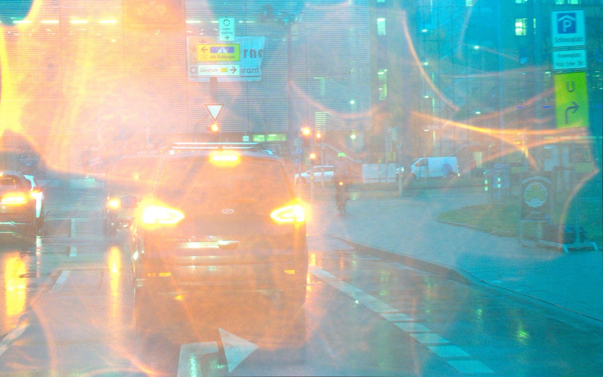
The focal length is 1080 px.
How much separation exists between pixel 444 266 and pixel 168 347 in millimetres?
7610

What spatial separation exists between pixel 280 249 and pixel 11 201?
43.1ft

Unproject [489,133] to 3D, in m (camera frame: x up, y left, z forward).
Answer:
(0.80, -3.03, 17.16)

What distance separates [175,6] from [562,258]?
25704mm

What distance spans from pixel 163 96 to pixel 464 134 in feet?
79.9

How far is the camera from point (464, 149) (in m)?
17.2

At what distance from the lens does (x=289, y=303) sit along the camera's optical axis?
35.1ft

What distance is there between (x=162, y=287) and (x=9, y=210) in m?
12.8

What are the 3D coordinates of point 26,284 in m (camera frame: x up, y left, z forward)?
(-2.06, 5.69, 22.44)

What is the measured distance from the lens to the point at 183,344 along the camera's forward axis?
10.5m

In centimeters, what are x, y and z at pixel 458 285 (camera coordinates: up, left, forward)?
(-161, -255, 1732)

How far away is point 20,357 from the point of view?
889 cm

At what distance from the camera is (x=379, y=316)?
1092 cm

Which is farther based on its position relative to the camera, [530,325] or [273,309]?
[530,325]

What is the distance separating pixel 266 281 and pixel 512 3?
27.0 feet

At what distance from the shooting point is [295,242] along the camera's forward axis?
10.7m

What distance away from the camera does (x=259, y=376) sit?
34.6 ft

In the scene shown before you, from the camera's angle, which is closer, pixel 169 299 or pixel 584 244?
pixel 169 299

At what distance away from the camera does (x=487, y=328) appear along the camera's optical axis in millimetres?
17057

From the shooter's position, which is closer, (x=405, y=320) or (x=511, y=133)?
(x=405, y=320)

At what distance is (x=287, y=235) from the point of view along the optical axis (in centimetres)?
1069
